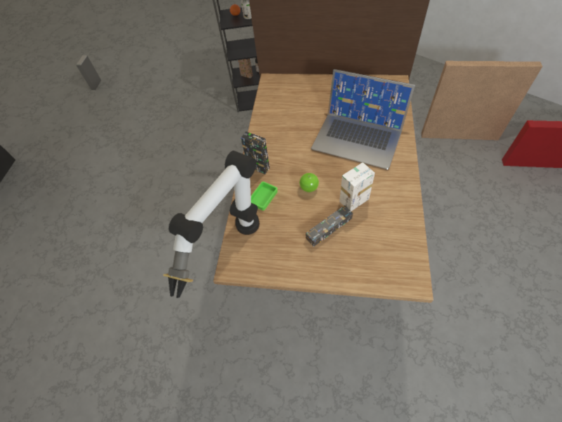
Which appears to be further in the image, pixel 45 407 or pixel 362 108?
pixel 45 407

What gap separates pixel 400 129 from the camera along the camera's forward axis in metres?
1.586

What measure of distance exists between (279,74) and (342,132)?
1.752 ft

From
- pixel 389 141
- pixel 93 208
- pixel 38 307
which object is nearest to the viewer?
pixel 389 141

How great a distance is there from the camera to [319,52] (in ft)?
5.788

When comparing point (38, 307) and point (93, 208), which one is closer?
point (38, 307)

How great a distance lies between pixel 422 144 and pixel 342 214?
1.689 meters

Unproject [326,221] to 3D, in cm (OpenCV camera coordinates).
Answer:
(16.6, 4.0, 133.2)

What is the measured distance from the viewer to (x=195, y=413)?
1846mm

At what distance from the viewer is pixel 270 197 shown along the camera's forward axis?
1437 millimetres

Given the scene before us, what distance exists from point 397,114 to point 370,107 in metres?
0.117

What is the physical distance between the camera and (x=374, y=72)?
5.968ft

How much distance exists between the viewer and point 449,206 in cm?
240.8

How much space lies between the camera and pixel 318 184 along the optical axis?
1436 mm

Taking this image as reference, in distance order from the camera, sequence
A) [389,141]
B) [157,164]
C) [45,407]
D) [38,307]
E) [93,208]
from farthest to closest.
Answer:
[157,164]
[93,208]
[38,307]
[45,407]
[389,141]

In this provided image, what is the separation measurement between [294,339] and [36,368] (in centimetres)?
145.1

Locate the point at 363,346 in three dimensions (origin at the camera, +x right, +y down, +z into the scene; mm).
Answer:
(447, 733, 1965)

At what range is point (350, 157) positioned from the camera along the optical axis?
1.530 meters

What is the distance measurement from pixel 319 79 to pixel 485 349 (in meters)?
1.657

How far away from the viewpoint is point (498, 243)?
7.345 feet

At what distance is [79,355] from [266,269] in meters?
1.460

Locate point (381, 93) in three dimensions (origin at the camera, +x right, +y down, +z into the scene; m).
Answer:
(0.421, -0.492, 1.524)
